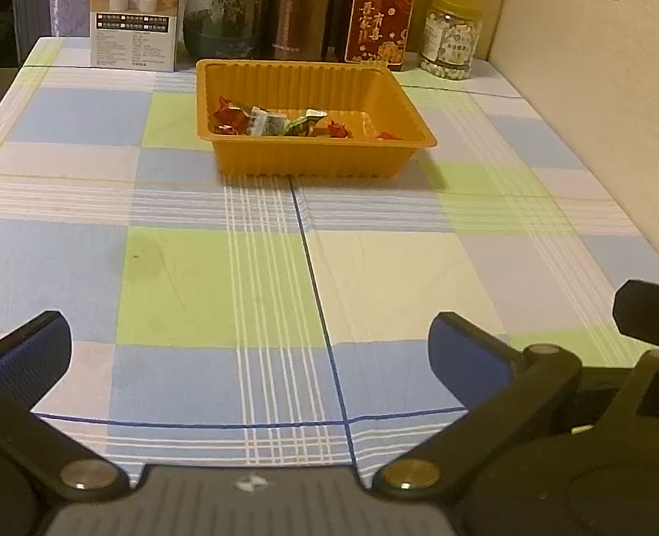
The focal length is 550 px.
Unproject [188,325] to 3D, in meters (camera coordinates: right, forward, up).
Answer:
(-0.116, 0.450, -0.049)

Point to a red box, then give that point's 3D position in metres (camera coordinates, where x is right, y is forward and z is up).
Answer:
(378,29), at (0.088, 0.833, 0.380)

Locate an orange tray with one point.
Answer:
(316, 159)

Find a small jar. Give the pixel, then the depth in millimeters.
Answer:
(450,34), 859 millimeters

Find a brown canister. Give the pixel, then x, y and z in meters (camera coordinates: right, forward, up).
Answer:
(301, 10), at (-0.036, 0.778, 0.390)

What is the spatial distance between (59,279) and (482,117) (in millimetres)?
664

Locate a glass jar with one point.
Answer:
(224, 7)

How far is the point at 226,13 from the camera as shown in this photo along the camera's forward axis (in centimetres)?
74.6

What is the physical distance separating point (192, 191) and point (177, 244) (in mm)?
85

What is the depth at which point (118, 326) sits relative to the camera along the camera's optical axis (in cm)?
43.1

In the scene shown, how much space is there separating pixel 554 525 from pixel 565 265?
0.59 meters

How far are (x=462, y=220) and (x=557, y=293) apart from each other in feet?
0.46

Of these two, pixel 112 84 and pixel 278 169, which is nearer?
pixel 278 169

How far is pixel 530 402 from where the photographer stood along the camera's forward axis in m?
0.08

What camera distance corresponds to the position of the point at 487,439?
7.4cm

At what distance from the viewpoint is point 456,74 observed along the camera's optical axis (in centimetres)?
90.7

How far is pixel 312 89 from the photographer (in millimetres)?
734

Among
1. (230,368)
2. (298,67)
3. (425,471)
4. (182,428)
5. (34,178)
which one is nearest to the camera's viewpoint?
(425,471)

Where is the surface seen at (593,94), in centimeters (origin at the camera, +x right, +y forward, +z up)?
(41.1, 74.3, 24.4)

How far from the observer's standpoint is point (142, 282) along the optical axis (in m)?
0.47

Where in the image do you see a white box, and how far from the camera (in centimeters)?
[135, 15], 69.5 centimeters

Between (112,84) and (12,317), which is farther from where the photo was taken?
(112,84)

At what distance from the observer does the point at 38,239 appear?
18.75 inches
